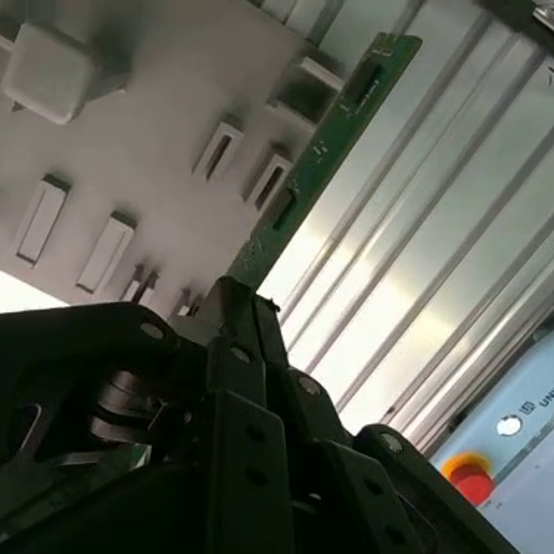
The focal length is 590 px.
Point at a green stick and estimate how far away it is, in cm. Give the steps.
Pixel: (321, 148)
Edges: (238, 278), (403, 34)
Span in pixels = √((403 − 238)² + (278 − 34)²) = 295 px
True span ≈ 8.3 cm
Depth = focal length × true span / span in pixels = 590 × 8.3 / 295 = 16.6 cm
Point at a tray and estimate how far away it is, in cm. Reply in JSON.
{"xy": [130, 133], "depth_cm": 35.3}
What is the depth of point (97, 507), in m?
0.076
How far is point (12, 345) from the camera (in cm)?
9.3
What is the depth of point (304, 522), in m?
0.094
